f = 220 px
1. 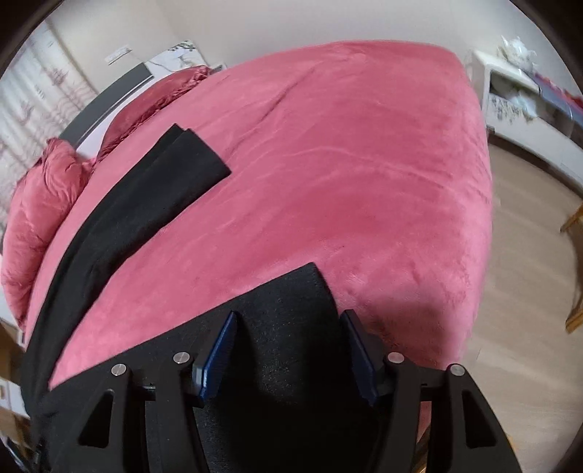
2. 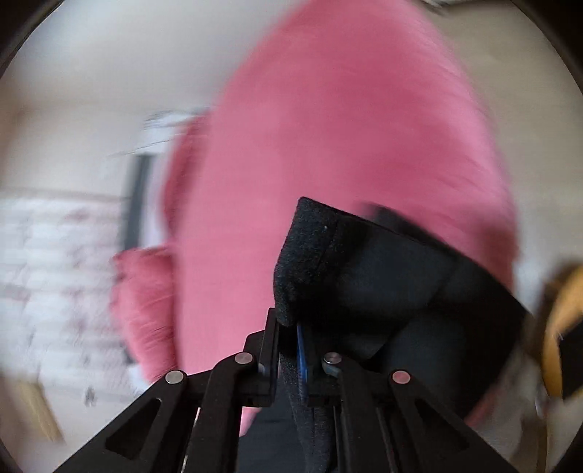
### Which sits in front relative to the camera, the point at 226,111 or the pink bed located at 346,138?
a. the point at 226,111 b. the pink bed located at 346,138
b

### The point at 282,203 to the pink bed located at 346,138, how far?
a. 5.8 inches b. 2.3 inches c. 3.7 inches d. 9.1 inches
a

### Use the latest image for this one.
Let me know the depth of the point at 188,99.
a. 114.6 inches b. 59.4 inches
b

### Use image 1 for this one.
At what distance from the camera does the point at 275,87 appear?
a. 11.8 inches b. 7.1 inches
a

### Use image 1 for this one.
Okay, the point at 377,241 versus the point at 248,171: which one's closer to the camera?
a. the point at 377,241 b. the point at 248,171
a

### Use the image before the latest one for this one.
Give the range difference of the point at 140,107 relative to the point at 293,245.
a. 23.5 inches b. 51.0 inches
a

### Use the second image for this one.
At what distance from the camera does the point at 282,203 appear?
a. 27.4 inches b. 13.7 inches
b

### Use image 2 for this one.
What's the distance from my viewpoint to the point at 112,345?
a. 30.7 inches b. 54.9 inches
b

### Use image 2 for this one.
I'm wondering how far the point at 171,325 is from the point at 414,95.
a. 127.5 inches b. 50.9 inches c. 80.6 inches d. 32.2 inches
b

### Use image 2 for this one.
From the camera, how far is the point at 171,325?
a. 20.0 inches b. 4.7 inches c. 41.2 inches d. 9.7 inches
c

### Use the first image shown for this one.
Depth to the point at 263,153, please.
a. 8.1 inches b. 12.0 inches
a

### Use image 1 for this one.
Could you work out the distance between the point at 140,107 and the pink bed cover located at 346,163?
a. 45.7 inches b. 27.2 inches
a

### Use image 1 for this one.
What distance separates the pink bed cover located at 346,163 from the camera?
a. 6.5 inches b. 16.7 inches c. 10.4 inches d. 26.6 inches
a

